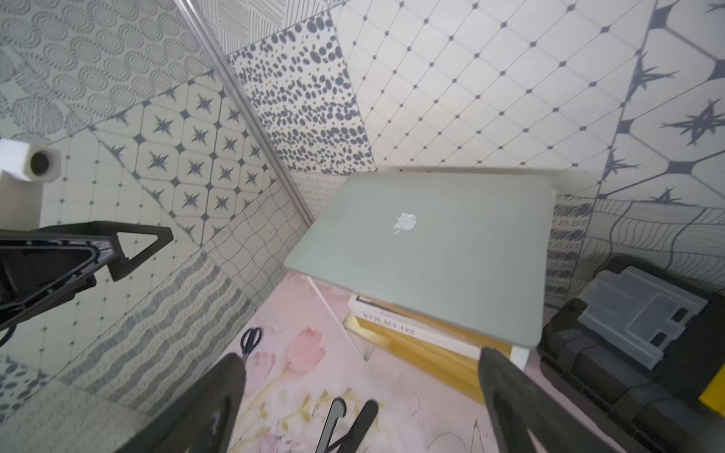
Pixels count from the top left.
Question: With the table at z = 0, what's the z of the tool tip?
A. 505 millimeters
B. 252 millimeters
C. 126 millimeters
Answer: A. 505 millimeters

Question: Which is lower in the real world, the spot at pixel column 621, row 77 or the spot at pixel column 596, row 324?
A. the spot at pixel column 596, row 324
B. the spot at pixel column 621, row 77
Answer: A. the spot at pixel column 596, row 324

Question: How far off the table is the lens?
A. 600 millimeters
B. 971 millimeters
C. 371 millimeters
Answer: A. 600 millimeters

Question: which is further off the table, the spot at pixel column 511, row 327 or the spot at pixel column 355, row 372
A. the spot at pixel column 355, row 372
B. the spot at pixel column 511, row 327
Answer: B. the spot at pixel column 511, row 327

